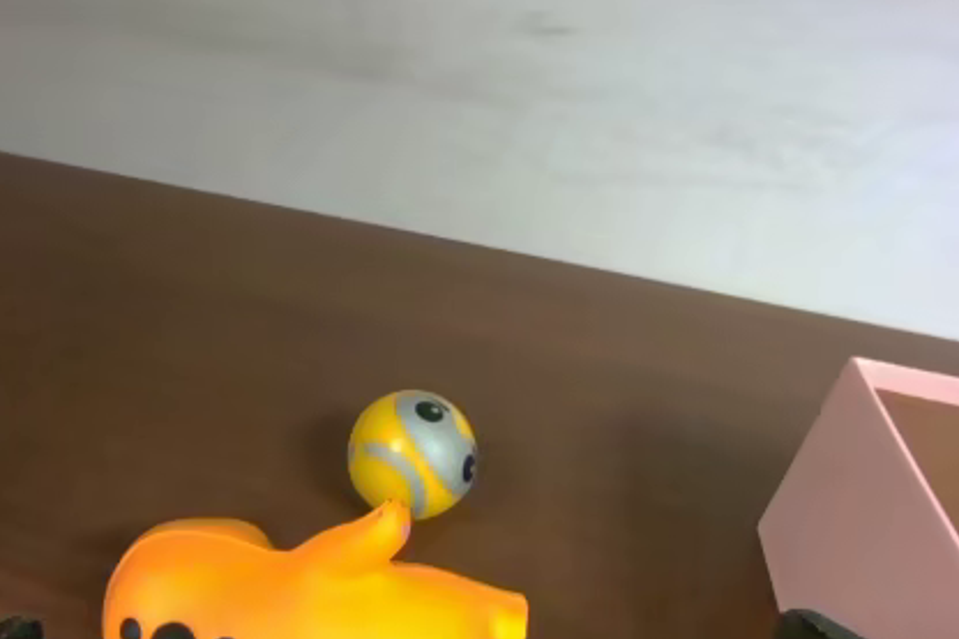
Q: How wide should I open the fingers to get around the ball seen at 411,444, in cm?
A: roughly 5.4 centimetres
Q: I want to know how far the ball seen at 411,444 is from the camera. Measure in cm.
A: roughly 30.6 centimetres
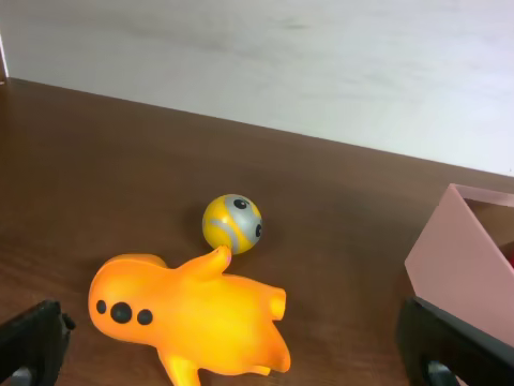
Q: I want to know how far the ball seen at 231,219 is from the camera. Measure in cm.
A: roughly 30.6 centimetres
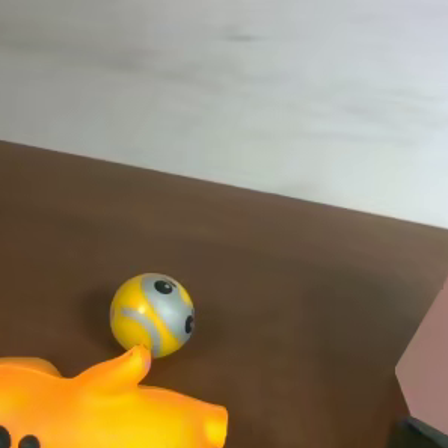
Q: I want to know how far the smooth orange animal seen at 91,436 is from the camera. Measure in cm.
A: roughly 21.4 centimetres
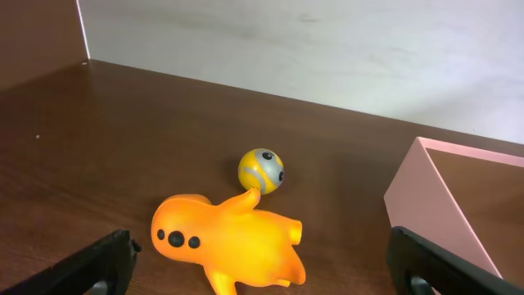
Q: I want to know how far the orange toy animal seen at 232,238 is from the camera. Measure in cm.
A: roughly 21.4 centimetres
